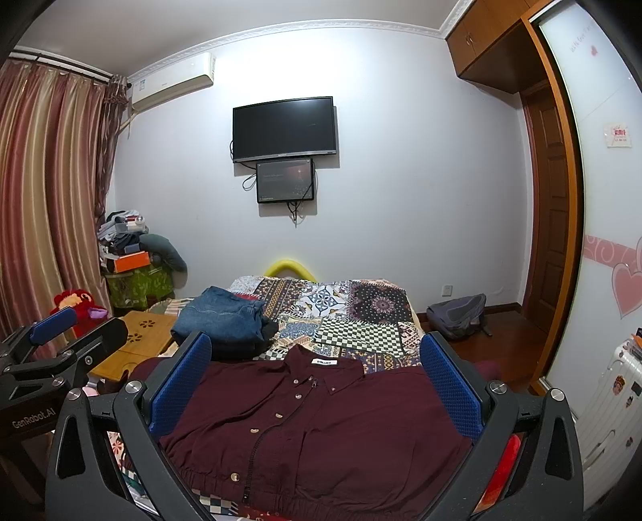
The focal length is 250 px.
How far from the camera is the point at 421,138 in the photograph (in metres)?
1.49

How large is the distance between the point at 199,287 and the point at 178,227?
51.6 centimetres

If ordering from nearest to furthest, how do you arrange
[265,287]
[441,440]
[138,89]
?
[441,440] → [265,287] → [138,89]

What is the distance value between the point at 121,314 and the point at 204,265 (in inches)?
32.41

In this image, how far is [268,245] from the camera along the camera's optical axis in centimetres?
175.7

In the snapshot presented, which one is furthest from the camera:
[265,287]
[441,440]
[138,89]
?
[138,89]

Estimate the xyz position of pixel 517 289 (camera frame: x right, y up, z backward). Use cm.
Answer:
(191.2, -21.9, -170.2)

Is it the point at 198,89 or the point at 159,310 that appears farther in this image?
the point at 198,89

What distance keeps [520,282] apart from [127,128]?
395.9cm

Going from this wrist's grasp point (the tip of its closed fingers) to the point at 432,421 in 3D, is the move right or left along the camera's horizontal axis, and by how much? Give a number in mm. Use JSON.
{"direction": "right", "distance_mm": 183}

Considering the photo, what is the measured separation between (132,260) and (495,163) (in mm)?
2824

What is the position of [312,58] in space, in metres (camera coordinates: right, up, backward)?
(0.001, 1.575, -1.380)

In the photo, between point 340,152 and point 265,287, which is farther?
point 340,152

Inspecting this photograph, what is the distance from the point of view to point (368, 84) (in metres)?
1.41

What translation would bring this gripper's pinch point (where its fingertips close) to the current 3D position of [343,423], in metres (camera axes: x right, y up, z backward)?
(0.048, -0.215, -0.203)

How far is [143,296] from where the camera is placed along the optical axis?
4.725ft

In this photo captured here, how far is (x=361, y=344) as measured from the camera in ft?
2.19

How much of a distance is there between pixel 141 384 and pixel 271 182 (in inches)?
64.52

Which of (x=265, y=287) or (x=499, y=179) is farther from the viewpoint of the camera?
(x=499, y=179)

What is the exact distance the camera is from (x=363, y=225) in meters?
1.68

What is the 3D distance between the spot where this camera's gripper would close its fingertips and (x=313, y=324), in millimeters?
653

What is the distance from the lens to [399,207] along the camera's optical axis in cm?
163.0

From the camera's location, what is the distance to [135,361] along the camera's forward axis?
0.65 metres

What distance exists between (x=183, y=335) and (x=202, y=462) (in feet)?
1.18

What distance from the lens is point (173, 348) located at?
2.408 ft

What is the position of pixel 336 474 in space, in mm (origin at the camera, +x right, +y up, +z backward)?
(28, -249, -214)

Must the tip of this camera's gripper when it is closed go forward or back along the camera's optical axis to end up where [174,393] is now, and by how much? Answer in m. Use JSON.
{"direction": "back", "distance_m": 0.057}
